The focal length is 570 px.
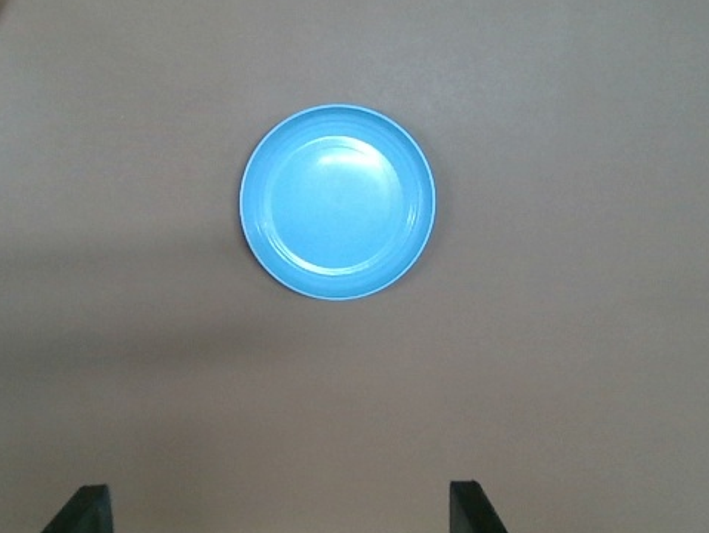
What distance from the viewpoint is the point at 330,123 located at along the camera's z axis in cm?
57.9

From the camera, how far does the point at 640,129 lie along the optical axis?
0.608 m

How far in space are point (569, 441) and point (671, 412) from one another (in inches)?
4.75

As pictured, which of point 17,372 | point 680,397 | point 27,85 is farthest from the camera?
point 680,397

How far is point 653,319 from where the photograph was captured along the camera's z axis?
2.130 ft

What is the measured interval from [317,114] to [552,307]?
1.074ft

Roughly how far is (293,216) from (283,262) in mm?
49

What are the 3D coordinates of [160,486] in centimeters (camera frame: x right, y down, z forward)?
(-22.9, 25.9, 65.4)

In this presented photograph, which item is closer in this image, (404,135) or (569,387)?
(404,135)

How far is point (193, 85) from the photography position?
0.571 meters

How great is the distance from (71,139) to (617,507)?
746mm

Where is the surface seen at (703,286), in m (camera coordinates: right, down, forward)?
(0.381, 0.022, 0.645)

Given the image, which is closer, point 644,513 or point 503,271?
point 503,271

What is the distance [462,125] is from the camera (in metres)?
0.596

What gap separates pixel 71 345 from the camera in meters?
0.615

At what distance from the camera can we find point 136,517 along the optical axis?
66.0cm

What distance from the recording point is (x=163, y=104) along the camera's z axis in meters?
0.573

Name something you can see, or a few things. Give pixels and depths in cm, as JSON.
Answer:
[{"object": "blue plate", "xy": [338, 202], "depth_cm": 59.8}]
